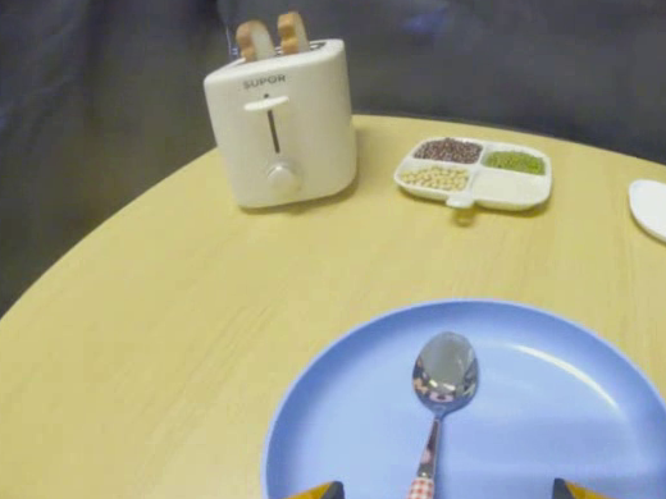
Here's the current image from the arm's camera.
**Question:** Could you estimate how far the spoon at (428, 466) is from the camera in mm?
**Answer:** 159 mm.

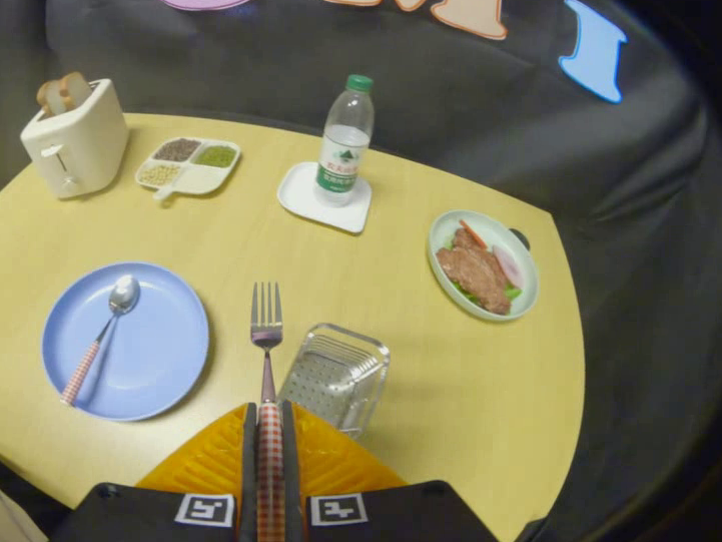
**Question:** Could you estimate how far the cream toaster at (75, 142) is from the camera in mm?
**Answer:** 308 mm.

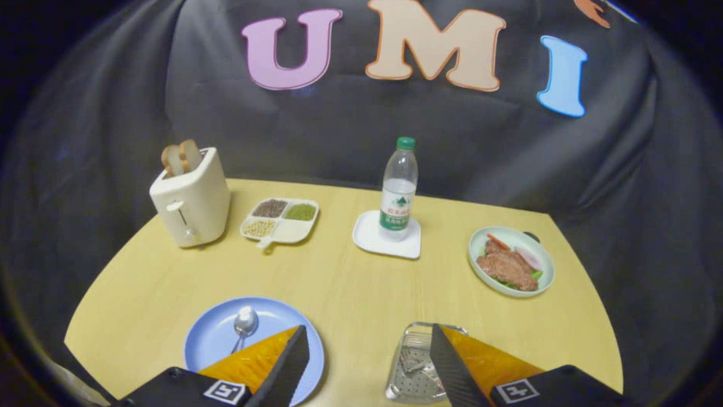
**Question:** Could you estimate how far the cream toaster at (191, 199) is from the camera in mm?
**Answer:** 418 mm.

